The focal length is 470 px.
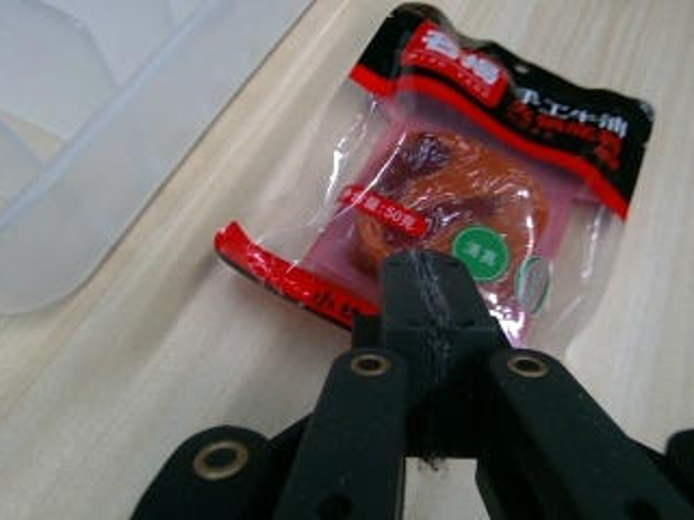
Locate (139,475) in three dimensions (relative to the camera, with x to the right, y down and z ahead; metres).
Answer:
(-0.055, 0.057, 0.128)

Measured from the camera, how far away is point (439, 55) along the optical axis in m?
0.167

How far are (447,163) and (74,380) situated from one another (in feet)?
0.415

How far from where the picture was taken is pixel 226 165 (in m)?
0.170

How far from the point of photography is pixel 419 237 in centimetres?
13.7

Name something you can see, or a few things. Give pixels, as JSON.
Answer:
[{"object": "clear plastic container", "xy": [48, 163]}]

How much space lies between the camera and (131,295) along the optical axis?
148 mm

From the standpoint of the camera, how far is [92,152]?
0.114 m

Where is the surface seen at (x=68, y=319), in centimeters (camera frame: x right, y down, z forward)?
(-8.2, 1.8, 14.4)

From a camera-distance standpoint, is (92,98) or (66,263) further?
(92,98)

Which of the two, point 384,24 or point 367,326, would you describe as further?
point 384,24

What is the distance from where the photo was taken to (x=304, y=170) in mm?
172

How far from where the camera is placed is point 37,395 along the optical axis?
135 millimetres

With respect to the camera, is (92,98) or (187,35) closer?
(187,35)

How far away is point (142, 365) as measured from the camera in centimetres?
14.0

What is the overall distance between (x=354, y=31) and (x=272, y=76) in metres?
0.045

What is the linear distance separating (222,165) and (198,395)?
79 mm

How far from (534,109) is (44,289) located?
16.2cm
